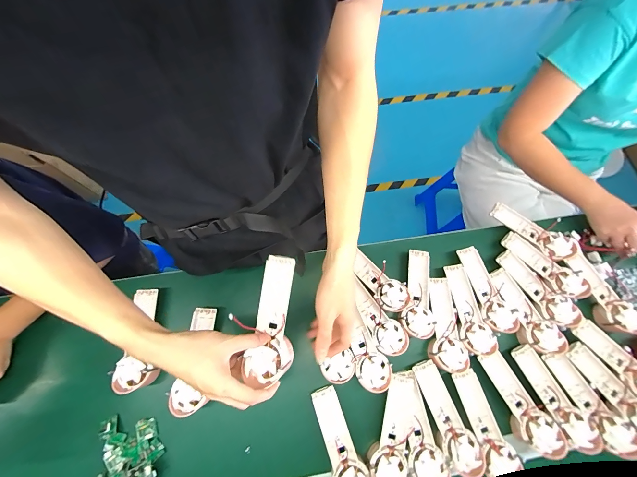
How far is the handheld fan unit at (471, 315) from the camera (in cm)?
53.7
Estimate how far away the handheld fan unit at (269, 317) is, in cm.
38.9
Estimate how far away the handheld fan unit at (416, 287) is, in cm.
54.3
